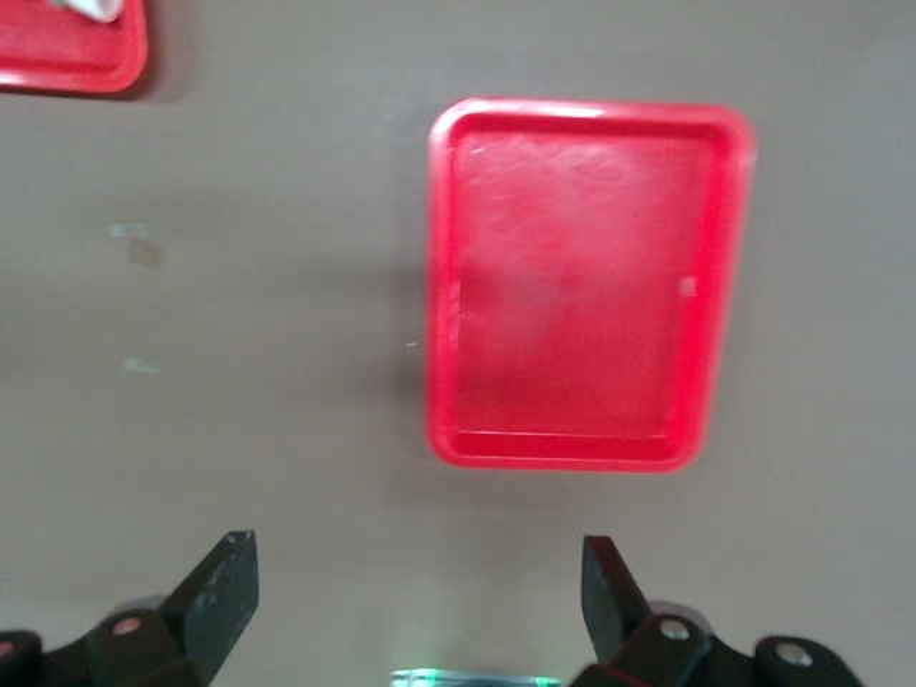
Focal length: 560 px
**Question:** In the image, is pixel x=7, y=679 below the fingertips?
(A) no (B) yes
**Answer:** B

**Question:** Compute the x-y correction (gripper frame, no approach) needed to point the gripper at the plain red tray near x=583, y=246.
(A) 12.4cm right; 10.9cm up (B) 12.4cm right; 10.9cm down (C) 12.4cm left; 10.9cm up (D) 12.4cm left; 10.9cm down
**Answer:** A

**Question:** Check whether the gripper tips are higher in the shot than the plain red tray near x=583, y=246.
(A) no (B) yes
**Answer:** A

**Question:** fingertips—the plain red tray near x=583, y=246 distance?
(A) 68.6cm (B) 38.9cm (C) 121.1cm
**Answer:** B

